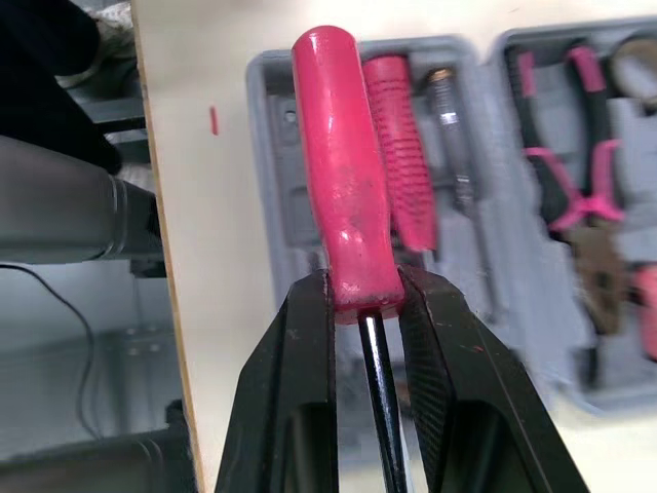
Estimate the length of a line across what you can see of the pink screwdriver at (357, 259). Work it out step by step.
True size ≈ 1.5 cm
Edges: (328, 264), (391, 254)
Size in the image = sqrt((391 - 328)^2 + (264 - 254)^2) = 64 px
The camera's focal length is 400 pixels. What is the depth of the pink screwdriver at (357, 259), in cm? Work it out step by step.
Distance = focal length * true size / size in the image = 400 * 1.5 / 64 = 9.4 cm
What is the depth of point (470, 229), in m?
0.199
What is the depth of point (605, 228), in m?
0.200
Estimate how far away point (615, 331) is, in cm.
19.4
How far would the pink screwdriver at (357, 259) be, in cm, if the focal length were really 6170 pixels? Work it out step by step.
Distance = focal length * true size / size in the image = 6170 * 1.5 / 64 = 144.6 cm
